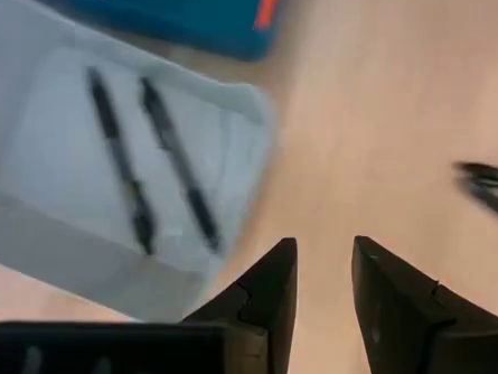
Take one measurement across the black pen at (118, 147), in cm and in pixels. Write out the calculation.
Physical span ≈ 13.8 cm
Edges: (94, 68), (151, 250)
Apparent span = √((151 - 94)² + (250 - 68)²) = 191 px
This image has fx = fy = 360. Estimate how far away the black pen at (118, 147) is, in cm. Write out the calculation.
Depth = focal length · physical span / apparent span = 360 · 13.8 / 191 = 26.0 cm
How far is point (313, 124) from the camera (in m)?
0.265
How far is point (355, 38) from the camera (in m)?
0.264
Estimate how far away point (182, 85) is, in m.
0.262
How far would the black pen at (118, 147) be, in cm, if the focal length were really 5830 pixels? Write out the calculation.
Depth = focal length · physical span / apparent span = 5830 · 13.8 / 191 = 421.2 cm
